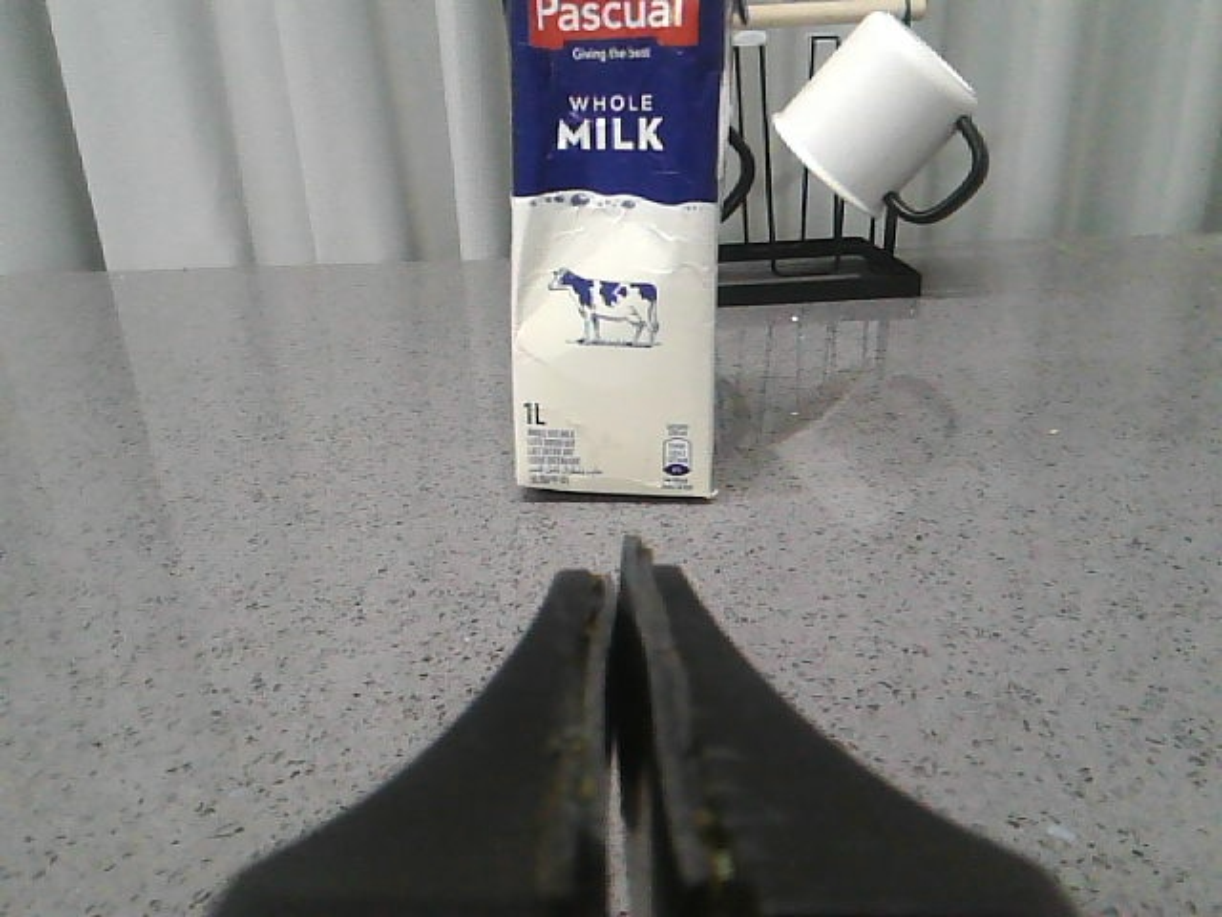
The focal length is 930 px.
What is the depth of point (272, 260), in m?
0.803
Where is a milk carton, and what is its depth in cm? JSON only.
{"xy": [617, 77], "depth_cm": 30.0}
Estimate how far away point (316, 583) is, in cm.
30.9
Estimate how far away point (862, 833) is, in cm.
6.3
